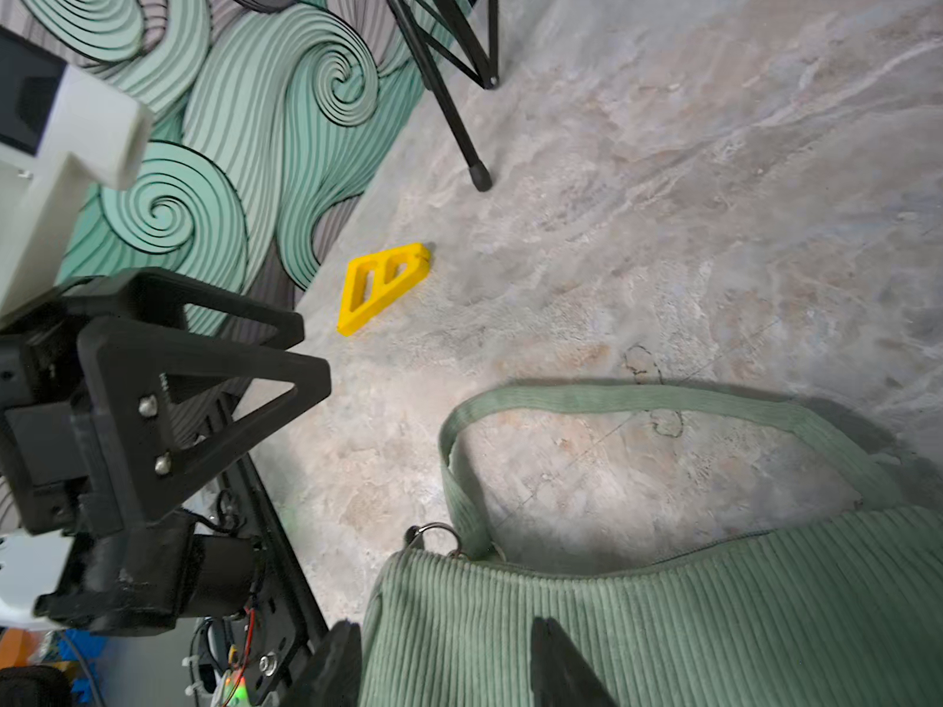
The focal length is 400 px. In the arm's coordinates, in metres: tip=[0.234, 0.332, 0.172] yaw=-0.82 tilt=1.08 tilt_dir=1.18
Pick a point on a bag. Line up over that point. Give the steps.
Bag: at (843, 610)
Where the gripper would land: (632, 570)
Offset right in the image ≈ 0.078 m
Offset up in the image ≈ -0.010 m
Image right, in the arm's axes = (cos(yaw), sin(yaw)) = (cos(-0.82), sin(-0.82)) = (0.682, -0.731)
Image up, in the arm's axes = (-sin(yaw), cos(yaw)) = (0.731, 0.682)
Move = offset right × image right + offset up × image up = 0.078 × (0.682, -0.731) + (-0.010) × (0.731, 0.682) = (0.046, -0.064) m
Goal = tip + move = (0.234, 0.332) + (0.046, -0.064) = (0.280, 0.268) m
Distance to move = √(0.046² + (-0.064)²) = 0.079 m
Already lined up (within 0.02 m)? 0.079 ≥ 0.02, so no
